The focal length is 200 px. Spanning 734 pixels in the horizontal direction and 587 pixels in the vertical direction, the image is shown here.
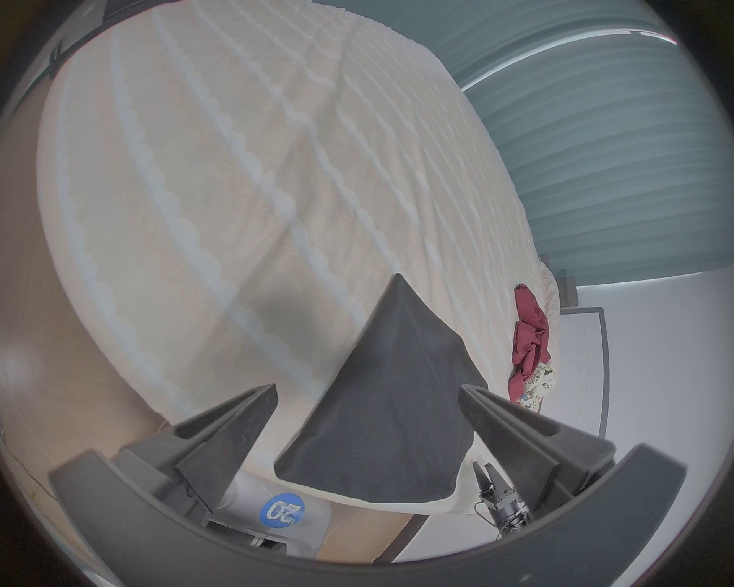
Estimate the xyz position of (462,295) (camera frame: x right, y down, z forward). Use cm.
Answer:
(16.5, 0.4, 31.7)

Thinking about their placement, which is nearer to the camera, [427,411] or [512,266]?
[427,411]

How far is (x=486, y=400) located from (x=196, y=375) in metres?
0.171

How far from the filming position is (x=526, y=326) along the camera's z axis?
505 millimetres

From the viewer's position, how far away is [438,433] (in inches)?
8.56

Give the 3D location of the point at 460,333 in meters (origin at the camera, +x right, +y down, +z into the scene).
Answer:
(0.155, 0.065, 0.302)

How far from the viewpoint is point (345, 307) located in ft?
0.594

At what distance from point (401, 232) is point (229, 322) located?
203 mm

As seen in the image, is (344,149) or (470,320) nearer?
(344,149)

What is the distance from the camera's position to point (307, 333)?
6.17 inches

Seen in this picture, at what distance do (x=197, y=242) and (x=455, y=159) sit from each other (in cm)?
50.4

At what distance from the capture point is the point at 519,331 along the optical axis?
0.507 meters

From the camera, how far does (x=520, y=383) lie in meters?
0.440

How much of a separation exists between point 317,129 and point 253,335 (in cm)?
21.4

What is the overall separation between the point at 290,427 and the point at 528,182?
1735mm

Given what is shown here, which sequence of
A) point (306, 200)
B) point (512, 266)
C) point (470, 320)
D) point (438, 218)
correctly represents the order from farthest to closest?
point (512, 266)
point (470, 320)
point (438, 218)
point (306, 200)

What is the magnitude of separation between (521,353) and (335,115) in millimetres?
695

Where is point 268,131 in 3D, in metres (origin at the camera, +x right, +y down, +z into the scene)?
(-0.092, -0.154, 0.143)

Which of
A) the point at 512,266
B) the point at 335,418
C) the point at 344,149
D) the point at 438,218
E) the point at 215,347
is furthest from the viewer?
the point at 512,266

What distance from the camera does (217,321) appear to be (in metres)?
0.117

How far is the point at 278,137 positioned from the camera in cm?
14.9

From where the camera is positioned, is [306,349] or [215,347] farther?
[306,349]

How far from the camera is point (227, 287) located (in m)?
0.123
